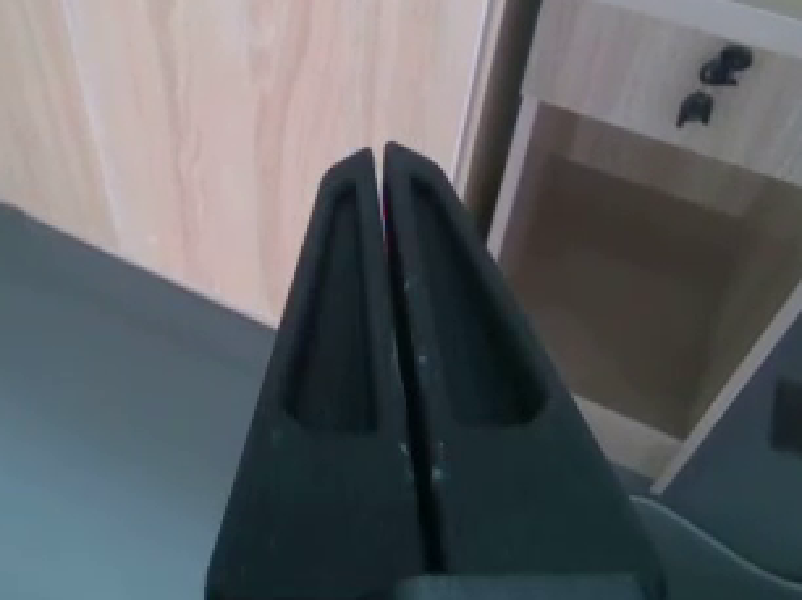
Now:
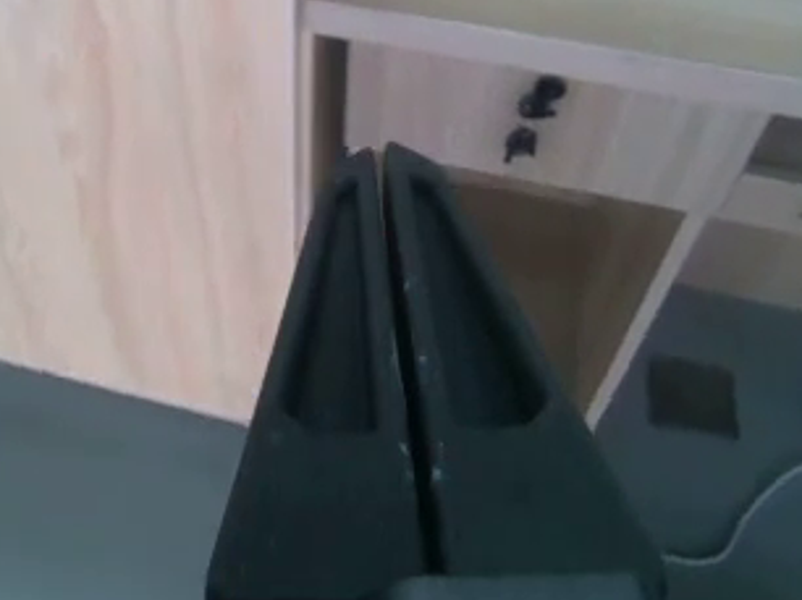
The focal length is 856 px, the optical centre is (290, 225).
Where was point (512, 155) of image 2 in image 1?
[685, 121]
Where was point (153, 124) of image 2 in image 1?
[343, 52]
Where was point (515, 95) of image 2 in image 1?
[698, 60]
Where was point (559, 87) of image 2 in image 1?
[745, 58]
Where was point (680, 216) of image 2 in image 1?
out of view
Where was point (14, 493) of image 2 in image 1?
[144, 391]
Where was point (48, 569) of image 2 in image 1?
[166, 463]
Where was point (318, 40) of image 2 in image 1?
out of view
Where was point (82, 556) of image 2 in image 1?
[198, 457]
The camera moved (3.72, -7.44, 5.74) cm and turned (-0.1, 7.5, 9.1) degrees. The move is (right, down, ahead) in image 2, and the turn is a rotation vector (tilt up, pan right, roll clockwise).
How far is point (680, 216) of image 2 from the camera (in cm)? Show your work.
Match in image 1: out of view, so can't triangulate
Estimated depth ≈ 72.2 cm
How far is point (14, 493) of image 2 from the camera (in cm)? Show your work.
Match in image 1: (144, 391)
Lens distortion: small
With the camera's turn undone = (144, 391) rotated by (0.1, -7.5, -9.1) degrees = (55, 425)
Shift in y = 425 − 493 = -68 px
Pixels from centre = 425 − 225 = 200 px
Depth = (focal length × move down − pixels from centre × move ahead) ÷ shift = (856 × (-7.44) − 200 × 5.74) ÷ (-68) = (-6368.64 − 1148) ÷ (-68) = -7516.64 ÷ (-68) = 110.5 cm
